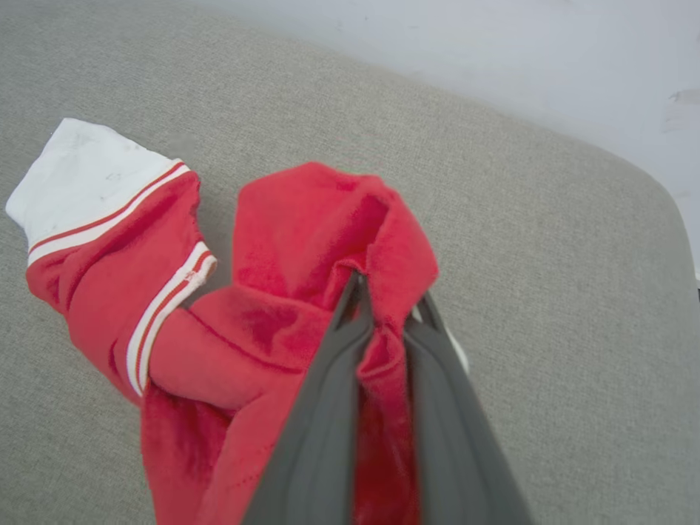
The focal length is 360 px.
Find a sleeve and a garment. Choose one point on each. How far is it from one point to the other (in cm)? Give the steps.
Sleeve: at (102, 204), depth ≈ 22.5 cm
Garment: at (197, 364), depth ≈ 15.6 cm
Gap across the image ≈ 12.7 cm
Depth gap = 22.5 − 15.6 = 6.9 cm
Distance = √(gap across the image² + depth gap²) = √(12.7² + 6.9²) = 14.5 cm
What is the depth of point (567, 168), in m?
0.368
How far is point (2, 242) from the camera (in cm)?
23.3
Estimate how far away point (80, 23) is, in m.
0.348
